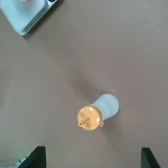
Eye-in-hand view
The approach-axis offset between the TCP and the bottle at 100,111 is two hundred six millimetres.
